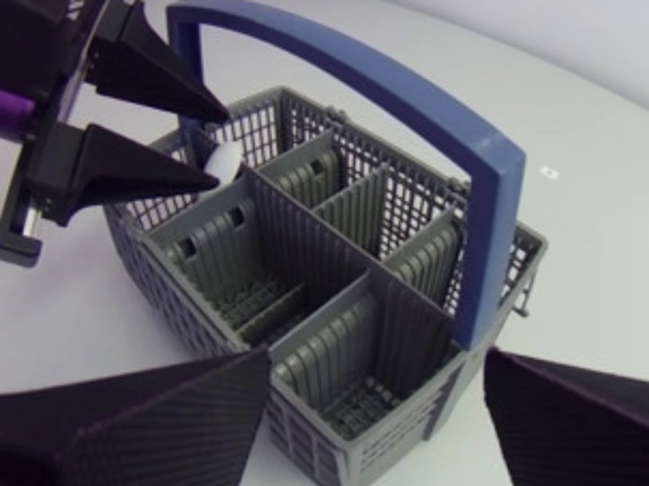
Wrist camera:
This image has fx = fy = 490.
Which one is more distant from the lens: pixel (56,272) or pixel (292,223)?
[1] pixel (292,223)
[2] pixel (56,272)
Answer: [2]
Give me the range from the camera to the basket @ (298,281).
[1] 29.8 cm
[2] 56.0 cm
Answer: [1]
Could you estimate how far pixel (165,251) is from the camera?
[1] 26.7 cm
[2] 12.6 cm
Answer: [1]
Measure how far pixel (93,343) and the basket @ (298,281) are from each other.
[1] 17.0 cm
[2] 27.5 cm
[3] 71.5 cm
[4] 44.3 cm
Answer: [1]
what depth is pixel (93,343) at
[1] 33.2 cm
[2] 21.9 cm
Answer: [1]
